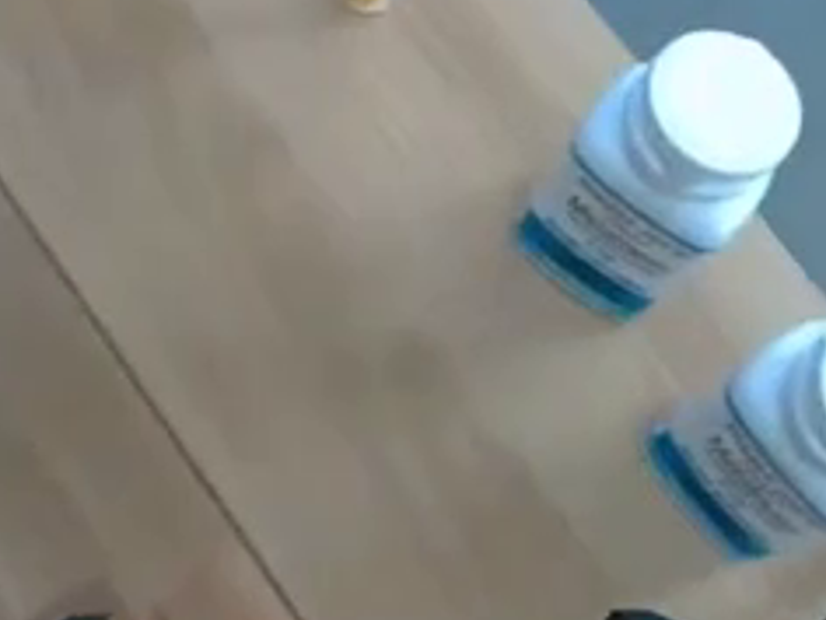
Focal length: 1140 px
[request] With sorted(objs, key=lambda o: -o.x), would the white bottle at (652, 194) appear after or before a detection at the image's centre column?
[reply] before
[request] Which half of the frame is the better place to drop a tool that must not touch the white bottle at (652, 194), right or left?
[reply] left
